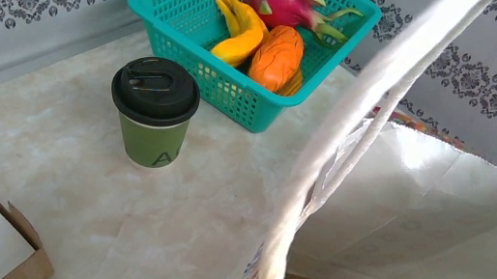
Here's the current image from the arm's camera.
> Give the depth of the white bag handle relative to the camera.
5.1 centimetres
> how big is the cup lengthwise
12.1 centimetres
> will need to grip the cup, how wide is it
8.1 centimetres
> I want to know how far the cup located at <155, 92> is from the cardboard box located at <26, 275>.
20.2 centimetres
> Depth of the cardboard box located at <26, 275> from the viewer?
32.8 centimetres
